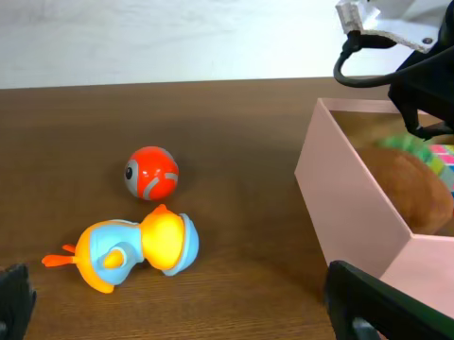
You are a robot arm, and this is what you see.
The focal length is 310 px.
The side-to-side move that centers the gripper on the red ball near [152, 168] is 29 mm to the left.
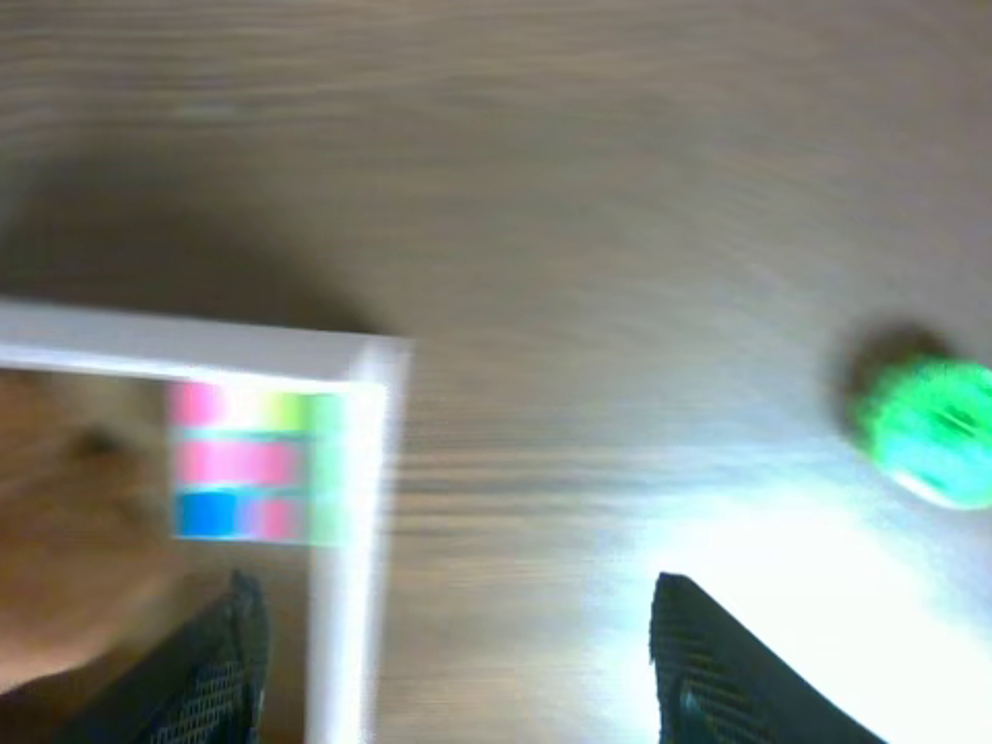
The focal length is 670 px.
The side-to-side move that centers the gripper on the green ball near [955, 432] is 188 mm to the right.
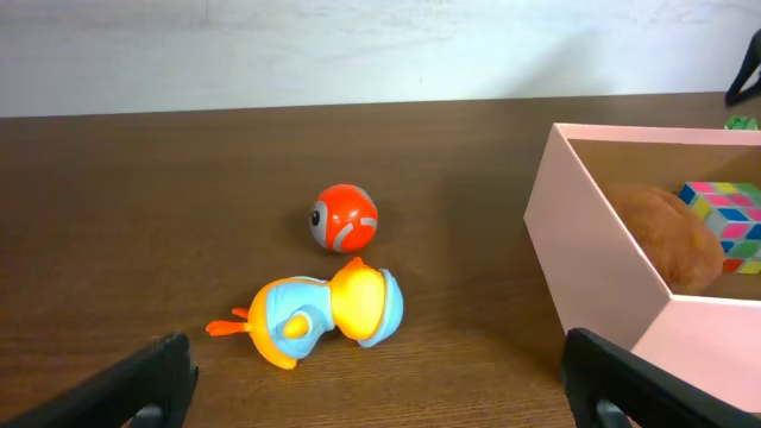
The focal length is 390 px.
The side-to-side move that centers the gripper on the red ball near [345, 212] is 29 mm to the left.
